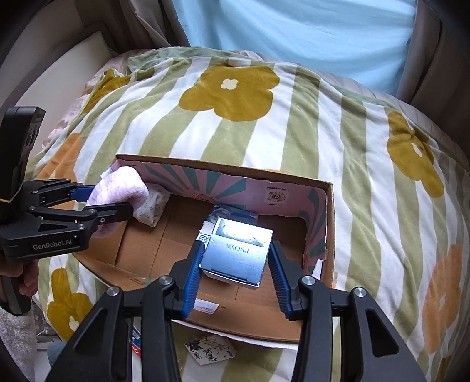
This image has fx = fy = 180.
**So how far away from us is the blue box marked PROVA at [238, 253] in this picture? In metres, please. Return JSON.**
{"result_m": 0.102}

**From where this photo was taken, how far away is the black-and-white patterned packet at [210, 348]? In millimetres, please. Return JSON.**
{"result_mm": 187}

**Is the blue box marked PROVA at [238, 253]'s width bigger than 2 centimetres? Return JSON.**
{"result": true}

